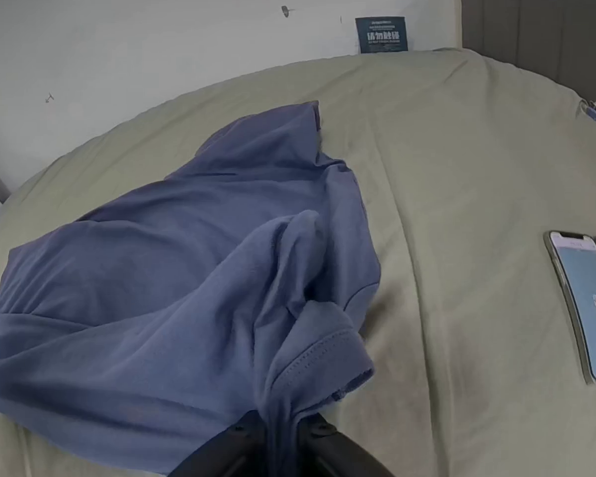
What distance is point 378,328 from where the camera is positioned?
0.581 feet

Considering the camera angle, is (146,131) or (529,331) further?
(146,131)

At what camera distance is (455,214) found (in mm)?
232

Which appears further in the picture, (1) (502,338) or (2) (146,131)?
(2) (146,131)

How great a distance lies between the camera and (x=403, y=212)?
0.800ft

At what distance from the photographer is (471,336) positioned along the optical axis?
15.9 centimetres

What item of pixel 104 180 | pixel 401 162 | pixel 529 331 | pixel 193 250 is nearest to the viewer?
pixel 529 331

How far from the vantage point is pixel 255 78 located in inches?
27.62

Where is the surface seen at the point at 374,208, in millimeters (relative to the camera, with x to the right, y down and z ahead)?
(70, -29, 253)

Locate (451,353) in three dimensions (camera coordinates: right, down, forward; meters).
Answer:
(0.101, 0.070, 0.155)

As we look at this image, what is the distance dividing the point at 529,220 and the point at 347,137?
0.753ft

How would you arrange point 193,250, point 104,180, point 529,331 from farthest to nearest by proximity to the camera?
1. point 104,180
2. point 193,250
3. point 529,331

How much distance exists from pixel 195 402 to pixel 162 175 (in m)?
0.341

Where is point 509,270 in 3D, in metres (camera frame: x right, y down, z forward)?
(0.170, 0.017, 0.186)

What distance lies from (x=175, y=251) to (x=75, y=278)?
0.123 meters

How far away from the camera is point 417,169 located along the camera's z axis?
28.2 centimetres

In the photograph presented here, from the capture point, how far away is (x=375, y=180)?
280 millimetres

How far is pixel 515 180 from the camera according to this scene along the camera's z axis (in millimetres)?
250

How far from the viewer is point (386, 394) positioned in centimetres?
14.6

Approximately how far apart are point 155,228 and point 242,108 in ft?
1.139

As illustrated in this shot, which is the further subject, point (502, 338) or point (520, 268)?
point (520, 268)

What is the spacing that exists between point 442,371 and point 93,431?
245 millimetres

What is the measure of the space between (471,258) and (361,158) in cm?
16.5
